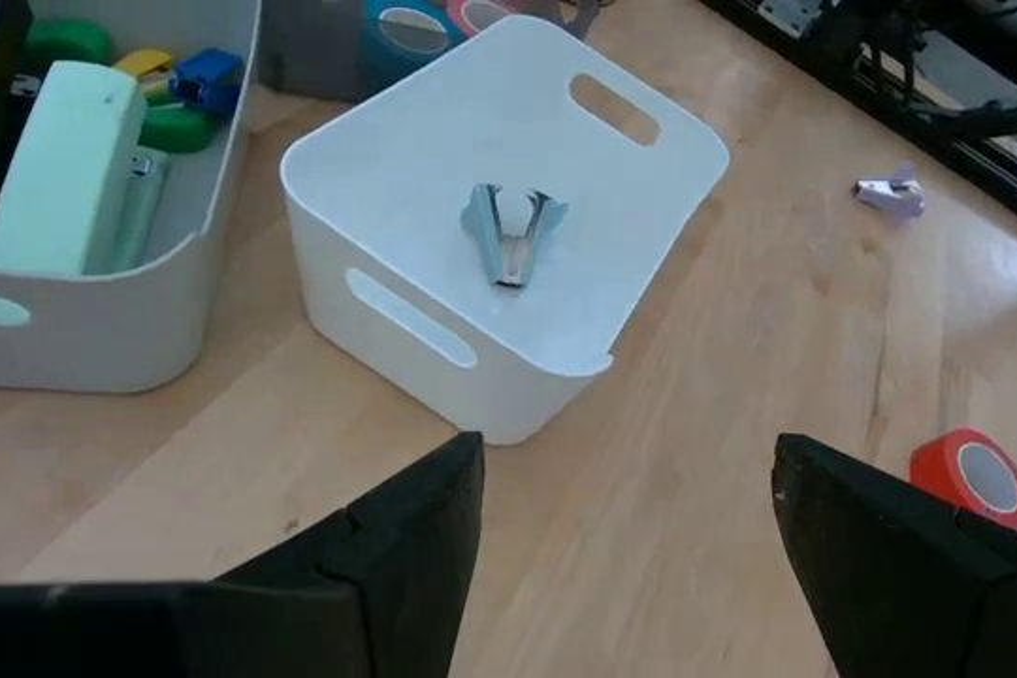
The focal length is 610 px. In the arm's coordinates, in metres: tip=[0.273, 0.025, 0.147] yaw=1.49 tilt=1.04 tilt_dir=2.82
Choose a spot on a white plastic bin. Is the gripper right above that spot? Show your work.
White plastic bin: at (108, 338)
Spot straight below the gripper: (438, 631)
Offset right in the picture ~ -0.125 m
Offset up in the picture ~ 0.067 m
Picture right, in the arm's axes = (cos(yaw), sin(yaw)) = (cos(1.49), sin(1.49)) = (0.081, 0.997)
Picture up, in the arm's axes = (-sin(yaw), cos(yaw)) = (-0.997, 0.081)
Move = offset right * picture right + offset up * picture up = -0.125 * (0.081, 0.997) + 0.067 * (-0.997, 0.081) = (-0.077, -0.119) m
New position = tip + move = (0.273, 0.025) + (-0.077, -0.119) = (0.196, -0.094) m
Distance to move = sqrt((-0.077)**2 + (-0.119)**2) = 0.142 m
Lined up (within 0.02 m)? 0.142 >= 0.02, so no
